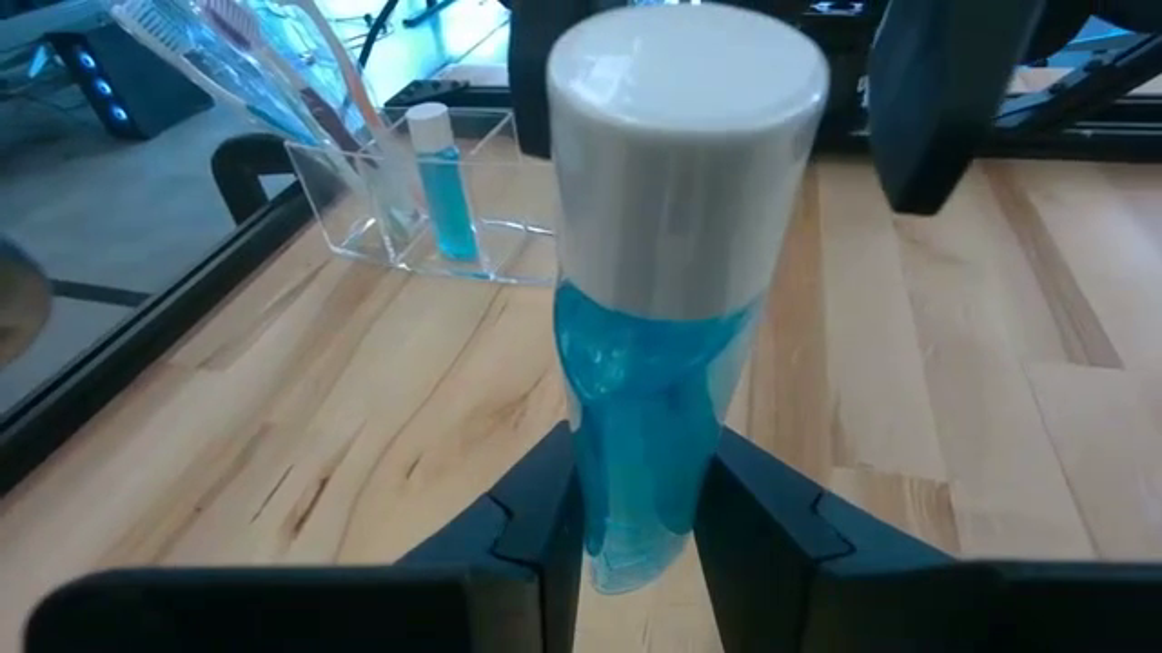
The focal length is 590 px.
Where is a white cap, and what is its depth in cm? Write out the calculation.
Pixel: (429, 124)
Opposite edges: (424, 103), (434, 151)
Size in pixels = sqrt((434 - 424)^2 + (151 - 103)^2) = 49 px
Real size: about 2.8 cm
Depth = focal length * real size / size in pixels = 590 * 2.8 / 49 = 33.7 cm
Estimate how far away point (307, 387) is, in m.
0.305
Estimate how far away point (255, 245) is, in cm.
39.8
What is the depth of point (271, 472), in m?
0.265
